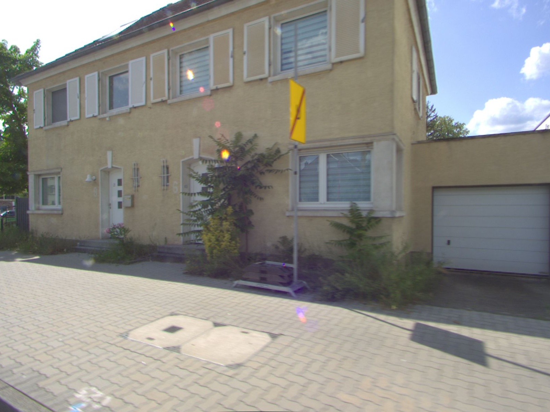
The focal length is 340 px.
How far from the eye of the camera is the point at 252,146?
26.0ft

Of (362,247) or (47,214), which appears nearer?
(362,247)

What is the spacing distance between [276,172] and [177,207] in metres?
3.20

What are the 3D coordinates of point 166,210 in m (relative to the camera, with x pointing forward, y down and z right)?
(9.22, 0.13, -3.00)

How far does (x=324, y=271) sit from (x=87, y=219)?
27.4 ft

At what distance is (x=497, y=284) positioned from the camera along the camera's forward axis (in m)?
7.47

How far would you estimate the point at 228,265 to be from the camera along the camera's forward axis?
675 cm

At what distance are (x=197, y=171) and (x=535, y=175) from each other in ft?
26.8

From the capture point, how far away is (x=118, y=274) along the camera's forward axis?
662cm

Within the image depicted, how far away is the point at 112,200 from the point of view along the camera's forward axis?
1077 cm

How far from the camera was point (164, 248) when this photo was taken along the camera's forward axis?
8.63 meters

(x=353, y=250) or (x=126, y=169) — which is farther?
(x=126, y=169)

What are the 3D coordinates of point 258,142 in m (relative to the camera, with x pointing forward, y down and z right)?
(7.87, -1.41, -0.39)

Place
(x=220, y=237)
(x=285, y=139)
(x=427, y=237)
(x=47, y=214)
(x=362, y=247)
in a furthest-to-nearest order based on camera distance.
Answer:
(x=47, y=214) → (x=427, y=237) → (x=285, y=139) → (x=220, y=237) → (x=362, y=247)

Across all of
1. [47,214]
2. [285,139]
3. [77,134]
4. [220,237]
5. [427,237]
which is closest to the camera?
[220,237]

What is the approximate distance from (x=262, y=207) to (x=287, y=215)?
2.22ft

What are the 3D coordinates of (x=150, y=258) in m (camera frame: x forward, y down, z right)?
(8.41, 1.28, -3.17)

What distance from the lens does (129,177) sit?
32.6ft

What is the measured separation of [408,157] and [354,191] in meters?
2.18

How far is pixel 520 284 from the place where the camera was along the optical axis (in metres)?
7.68

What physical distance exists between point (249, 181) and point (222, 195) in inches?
29.8

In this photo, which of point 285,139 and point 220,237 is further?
point 285,139

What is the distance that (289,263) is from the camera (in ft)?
20.3
